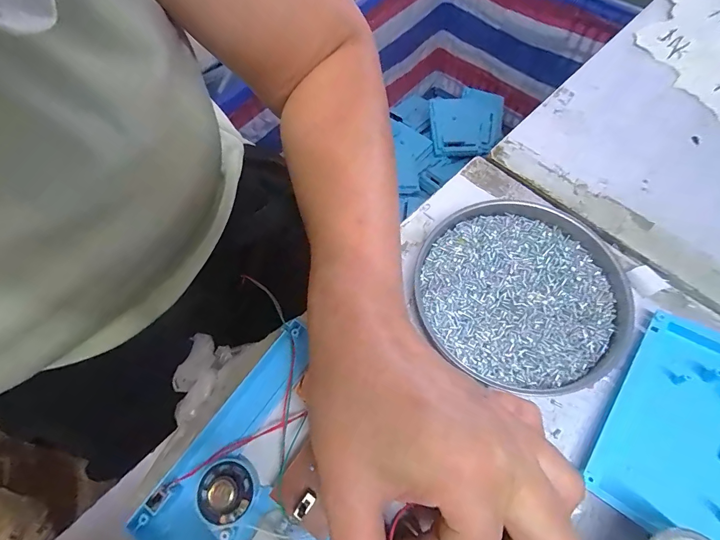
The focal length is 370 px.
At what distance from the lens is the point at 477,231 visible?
0.28 m

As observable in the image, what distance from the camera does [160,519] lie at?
192 millimetres

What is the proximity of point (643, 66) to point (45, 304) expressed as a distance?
50.8 centimetres

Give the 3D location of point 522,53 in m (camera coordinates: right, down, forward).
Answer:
(0.424, -0.563, 0.967)

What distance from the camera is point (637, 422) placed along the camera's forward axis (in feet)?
0.76

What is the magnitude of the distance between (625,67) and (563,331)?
28.3 cm

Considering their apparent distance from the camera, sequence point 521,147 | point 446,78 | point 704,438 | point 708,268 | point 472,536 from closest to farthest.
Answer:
1. point 472,536
2. point 704,438
3. point 708,268
4. point 521,147
5. point 446,78

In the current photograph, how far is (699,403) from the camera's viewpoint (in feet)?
0.75

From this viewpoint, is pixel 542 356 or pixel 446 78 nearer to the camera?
pixel 542 356

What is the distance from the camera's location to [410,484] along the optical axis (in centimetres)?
13.3

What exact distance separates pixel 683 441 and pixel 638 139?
0.24 meters

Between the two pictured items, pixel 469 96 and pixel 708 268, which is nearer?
pixel 708 268

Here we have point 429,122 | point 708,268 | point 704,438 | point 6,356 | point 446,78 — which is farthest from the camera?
point 446,78

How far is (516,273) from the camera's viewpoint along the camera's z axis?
0.27 m

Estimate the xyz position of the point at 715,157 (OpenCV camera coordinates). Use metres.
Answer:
(0.294, -0.093, 0.307)

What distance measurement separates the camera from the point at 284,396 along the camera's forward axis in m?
0.22

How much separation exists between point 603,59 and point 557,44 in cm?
66.9

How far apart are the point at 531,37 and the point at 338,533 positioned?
1.12 metres

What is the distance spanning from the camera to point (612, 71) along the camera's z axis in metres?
0.35

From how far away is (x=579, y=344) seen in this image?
0.24m

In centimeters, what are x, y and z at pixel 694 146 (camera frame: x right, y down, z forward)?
(28.1, -10.4, 31.1)

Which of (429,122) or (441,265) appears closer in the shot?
(441,265)

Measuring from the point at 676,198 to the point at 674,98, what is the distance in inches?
4.40
